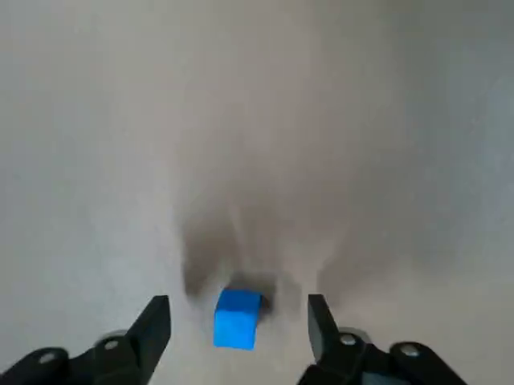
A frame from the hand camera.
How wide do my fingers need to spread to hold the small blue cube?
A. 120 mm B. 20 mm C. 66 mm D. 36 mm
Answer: B
